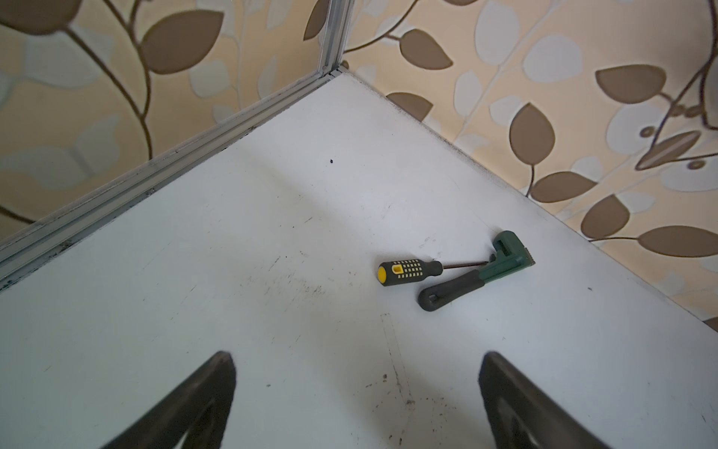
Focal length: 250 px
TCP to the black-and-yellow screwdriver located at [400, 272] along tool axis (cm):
17.7
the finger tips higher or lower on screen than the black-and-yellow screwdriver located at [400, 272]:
lower
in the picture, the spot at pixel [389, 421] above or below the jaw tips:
below
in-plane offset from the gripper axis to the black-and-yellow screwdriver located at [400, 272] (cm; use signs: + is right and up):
(5.2, -9.0)
